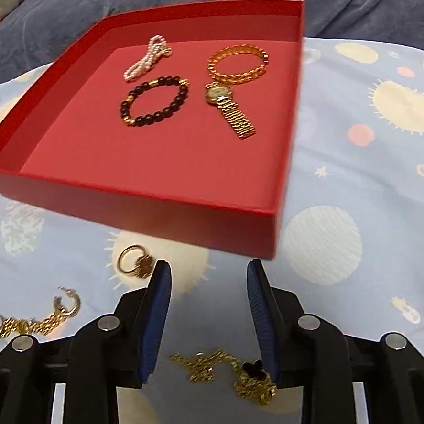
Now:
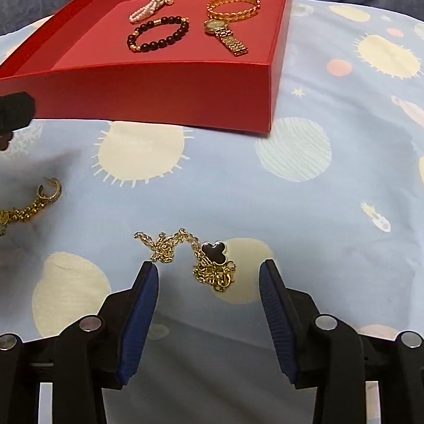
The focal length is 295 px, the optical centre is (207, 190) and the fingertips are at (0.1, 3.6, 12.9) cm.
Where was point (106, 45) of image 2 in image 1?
[100, 113]
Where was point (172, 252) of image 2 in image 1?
[212, 372]
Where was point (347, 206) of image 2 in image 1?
[379, 303]
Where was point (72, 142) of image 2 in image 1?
[81, 244]
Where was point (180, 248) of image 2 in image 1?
[219, 368]
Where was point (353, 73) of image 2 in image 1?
[375, 141]
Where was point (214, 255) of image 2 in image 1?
[254, 372]
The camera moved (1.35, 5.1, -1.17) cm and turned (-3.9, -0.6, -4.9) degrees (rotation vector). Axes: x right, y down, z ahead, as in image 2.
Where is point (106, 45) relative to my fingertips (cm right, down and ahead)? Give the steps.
Match in image 1: (100, 113)
Lens distortion: too large to triangulate
Estimated depth ≈ 26.8 cm
Right of the camera ≈ -10.5 cm
Down from the camera ≈ -15.1 cm
From the fingertips = (right, down, depth) - fingertips = (-10.5, -15.1, 26.8) - (0.1, 3.6, 12.9) = (-10.6, -18.7, 13.9) cm
If I closed now, would that point be between the fingertips? no
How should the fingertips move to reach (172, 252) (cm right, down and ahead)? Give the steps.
Match in image 1: (212, 372)
Lens distortion: too large to triangulate
Estimated depth ≈ 14.3 cm
Right of the camera = (x - centre x) * depth / focal length = (172 - 207) * 14.3 / 295 = -1.7 cm
Down from the camera = (y - centre y) * depth / focal length = (252 - 190) * 14.3 / 295 = 3.0 cm
From the fingertips = (right, down, depth) - fingertips = (-1.7, 3.0, 14.3) - (0.1, 3.6, 12.9) = (-1.8, -0.6, 1.4) cm
If I closed now, would that point be between the fingertips? maybe
